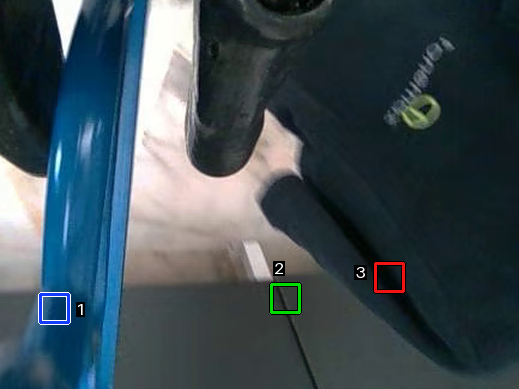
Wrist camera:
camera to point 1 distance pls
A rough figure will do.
3 inches
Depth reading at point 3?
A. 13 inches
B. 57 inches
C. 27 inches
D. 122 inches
A
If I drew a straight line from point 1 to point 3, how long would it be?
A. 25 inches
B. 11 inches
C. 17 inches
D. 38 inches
B
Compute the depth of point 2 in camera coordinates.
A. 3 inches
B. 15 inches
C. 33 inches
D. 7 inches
C
